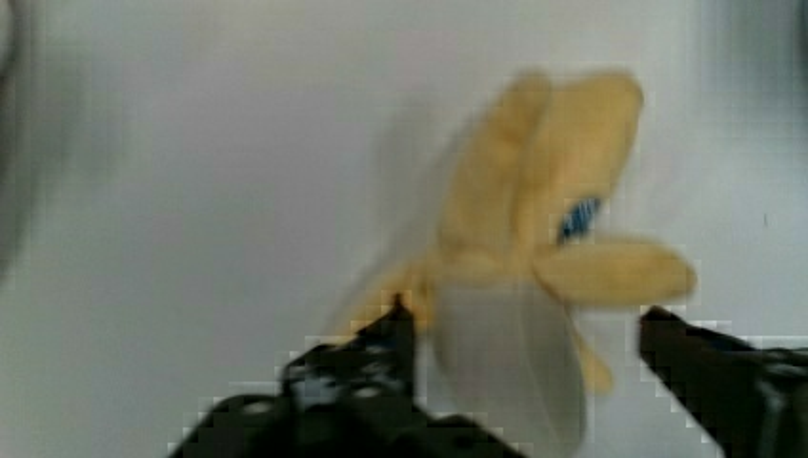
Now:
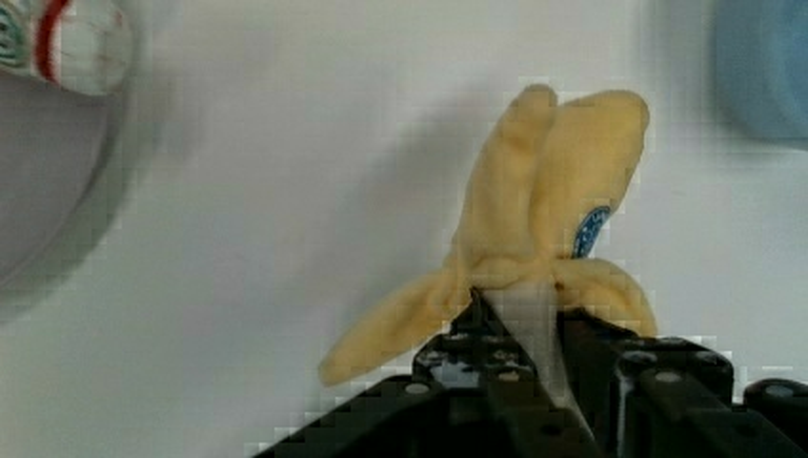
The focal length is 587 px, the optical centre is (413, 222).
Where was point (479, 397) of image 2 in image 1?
on the gripper
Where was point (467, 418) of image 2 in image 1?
on the gripper
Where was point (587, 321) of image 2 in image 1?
on the gripper
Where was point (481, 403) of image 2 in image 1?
on the gripper
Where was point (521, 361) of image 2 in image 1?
on the gripper
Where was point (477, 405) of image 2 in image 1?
on the gripper
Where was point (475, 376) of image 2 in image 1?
on the gripper
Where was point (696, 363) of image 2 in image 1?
on the gripper
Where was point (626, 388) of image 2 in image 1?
on the gripper
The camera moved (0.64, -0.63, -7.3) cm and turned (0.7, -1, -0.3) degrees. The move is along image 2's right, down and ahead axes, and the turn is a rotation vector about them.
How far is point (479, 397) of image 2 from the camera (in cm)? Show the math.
Match in image 1: it moves with the camera, so can't triangulate
Depth by eye ≈ 10.6 cm
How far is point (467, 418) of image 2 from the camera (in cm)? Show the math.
Match in image 1: it moves with the camera, so can't triangulate
Depth by eye ≈ 10.6 cm
